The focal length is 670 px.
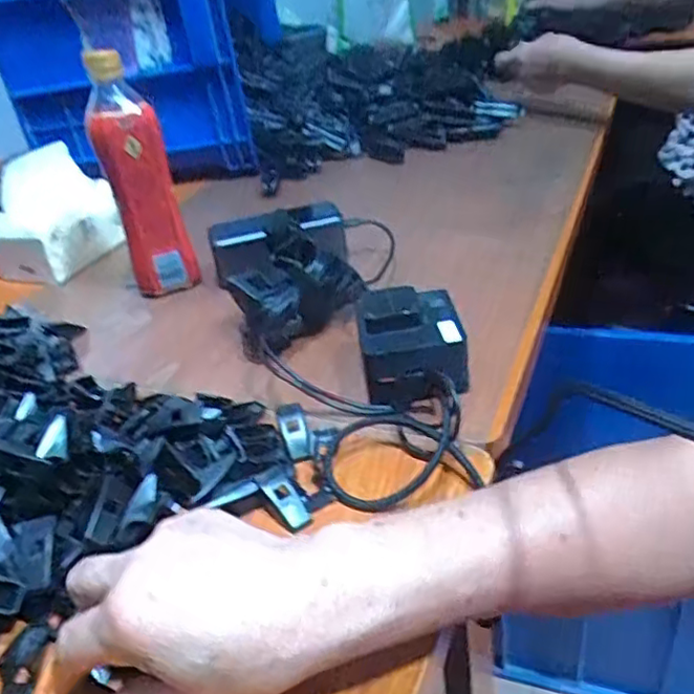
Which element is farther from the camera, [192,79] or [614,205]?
[614,205]

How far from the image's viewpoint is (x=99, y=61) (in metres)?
0.586

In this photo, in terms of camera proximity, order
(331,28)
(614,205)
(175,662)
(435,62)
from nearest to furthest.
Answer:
(175,662)
(614,205)
(435,62)
(331,28)

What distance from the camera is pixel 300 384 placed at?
0.464 metres

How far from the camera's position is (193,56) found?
2.865 feet

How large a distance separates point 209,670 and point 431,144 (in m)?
0.846

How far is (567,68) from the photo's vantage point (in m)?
1.025

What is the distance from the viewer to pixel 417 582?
10.93 inches

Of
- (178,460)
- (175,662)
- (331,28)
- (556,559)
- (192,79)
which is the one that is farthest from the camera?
(331,28)

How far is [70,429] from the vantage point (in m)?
0.422

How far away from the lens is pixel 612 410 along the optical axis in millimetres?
1086

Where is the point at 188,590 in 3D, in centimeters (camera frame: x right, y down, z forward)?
(-6.4, 9.8, 27.1)

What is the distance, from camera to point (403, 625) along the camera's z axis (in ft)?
0.905

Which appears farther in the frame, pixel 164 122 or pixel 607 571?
pixel 164 122

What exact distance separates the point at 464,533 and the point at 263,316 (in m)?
0.284

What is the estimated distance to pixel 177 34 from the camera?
86.4 centimetres

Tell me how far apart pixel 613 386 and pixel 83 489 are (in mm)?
884

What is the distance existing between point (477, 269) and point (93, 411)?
15.06 inches

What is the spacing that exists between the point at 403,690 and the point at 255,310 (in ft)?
1.021

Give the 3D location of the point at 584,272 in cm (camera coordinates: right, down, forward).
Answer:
(37.3, -11.8, 105.7)

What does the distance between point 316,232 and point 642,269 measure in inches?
24.70

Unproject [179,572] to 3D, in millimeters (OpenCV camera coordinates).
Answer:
(-69, 93, 277)

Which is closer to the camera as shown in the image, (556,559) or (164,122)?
(556,559)
